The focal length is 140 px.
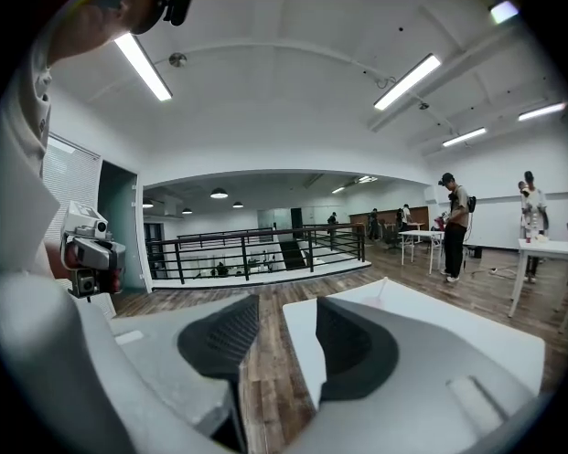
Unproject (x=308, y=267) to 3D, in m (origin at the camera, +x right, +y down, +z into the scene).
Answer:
(0.559, 0.917, 3.035)

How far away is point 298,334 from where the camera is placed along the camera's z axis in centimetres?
38.8

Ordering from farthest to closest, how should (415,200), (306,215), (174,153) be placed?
(306,215) > (415,200) > (174,153)

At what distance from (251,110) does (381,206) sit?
6523 mm

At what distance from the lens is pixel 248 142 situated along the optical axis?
2346mm

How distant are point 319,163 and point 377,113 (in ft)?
6.649

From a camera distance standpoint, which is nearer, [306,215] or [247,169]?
[247,169]

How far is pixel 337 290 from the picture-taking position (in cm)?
200.4

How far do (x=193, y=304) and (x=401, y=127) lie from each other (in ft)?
19.316

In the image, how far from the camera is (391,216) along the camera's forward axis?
208.95 inches

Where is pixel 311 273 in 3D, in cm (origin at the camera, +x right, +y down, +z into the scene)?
(55.5, 95.1, 269.1)

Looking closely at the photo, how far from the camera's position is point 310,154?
100.44 inches

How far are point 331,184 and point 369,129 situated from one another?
4402mm

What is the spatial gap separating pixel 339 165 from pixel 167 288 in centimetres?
429.0

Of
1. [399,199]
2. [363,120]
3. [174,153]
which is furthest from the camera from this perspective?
[399,199]

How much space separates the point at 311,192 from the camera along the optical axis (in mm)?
7118

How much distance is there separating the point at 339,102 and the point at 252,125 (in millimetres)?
1983

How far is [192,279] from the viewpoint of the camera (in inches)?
97.31

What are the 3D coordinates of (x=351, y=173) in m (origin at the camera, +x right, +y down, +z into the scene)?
(1.516, -1.218, 2.794)

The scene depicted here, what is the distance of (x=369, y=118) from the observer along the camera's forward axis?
8.216ft

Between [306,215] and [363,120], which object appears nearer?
[363,120]

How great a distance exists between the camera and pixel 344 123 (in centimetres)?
261.9

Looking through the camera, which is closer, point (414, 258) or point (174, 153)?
point (174, 153)
